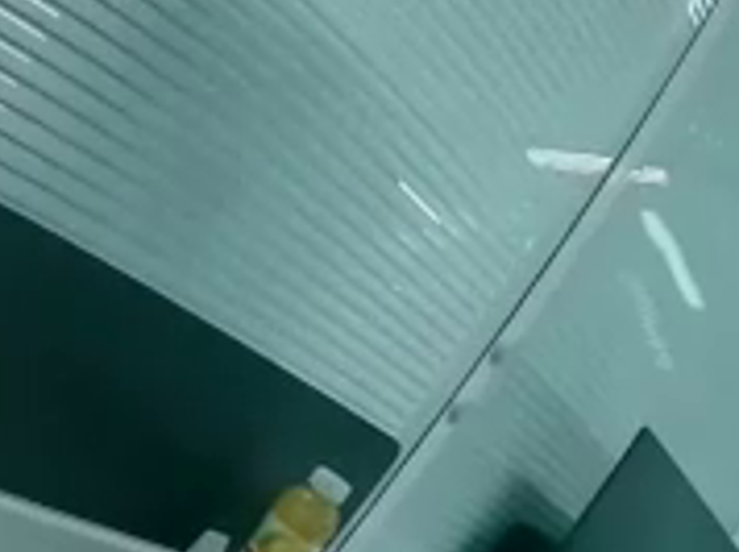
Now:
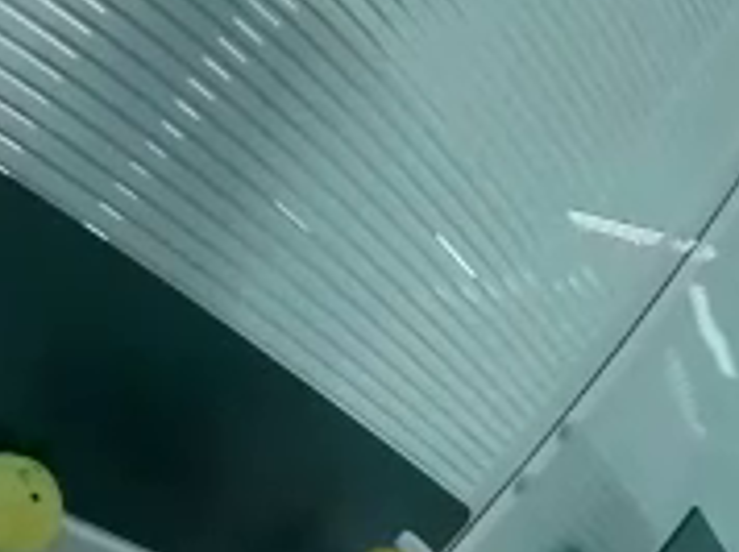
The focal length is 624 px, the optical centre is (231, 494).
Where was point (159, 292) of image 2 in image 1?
[22, 231]
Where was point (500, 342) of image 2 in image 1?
[417, 266]
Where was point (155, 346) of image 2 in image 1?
[25, 290]
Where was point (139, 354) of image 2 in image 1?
[9, 300]
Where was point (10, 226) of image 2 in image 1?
out of view
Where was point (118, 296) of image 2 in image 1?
out of view
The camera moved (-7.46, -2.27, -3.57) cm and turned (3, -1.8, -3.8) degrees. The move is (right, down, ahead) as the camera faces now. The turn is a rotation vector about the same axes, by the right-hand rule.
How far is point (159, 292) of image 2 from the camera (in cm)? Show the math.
Match in image 1: (22, 231)
Lens distortion: too large to triangulate
Depth by eye ≈ 49.9 cm
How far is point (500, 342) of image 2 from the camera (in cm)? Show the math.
Match in image 1: (417, 266)
Lens distortion: too large to triangulate
Depth by eye ≈ 67.7 cm
